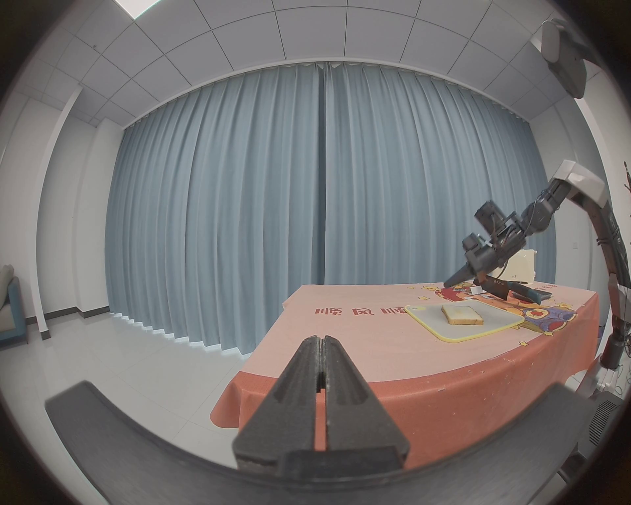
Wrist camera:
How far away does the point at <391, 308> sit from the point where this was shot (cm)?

43.9 cm

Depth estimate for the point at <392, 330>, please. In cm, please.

30.6 cm

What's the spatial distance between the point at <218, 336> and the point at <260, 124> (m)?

1.836 m

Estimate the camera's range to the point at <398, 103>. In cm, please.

112.5 cm

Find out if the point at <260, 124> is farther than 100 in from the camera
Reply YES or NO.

NO

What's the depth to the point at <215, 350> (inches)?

48.8 in

